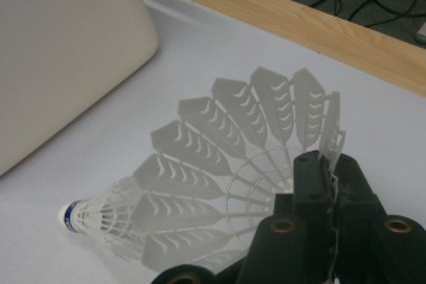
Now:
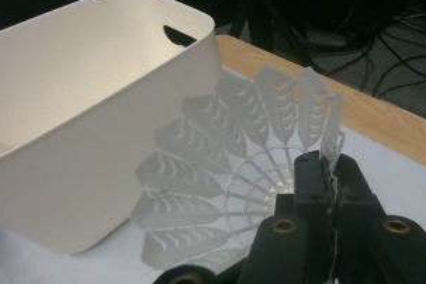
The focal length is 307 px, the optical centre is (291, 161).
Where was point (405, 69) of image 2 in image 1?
[375, 7]
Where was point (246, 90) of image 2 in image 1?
moved
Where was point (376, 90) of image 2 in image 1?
hidden
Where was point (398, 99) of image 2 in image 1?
hidden
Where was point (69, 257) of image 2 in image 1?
out of view
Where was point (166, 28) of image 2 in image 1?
out of view
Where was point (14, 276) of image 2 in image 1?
out of view
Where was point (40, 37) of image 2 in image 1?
out of view
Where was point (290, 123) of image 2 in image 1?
moved
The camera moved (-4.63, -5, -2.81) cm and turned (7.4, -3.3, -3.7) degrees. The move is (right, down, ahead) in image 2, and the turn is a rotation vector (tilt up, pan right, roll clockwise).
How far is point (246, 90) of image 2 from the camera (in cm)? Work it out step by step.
Same point in image 1: it moved, so can't triangulate
Estimated depth ≈ 15.6 cm
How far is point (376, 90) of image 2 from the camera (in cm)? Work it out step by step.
Same point in image 1: hidden, so can't triangulate
Estimated depth ≈ 142.5 cm
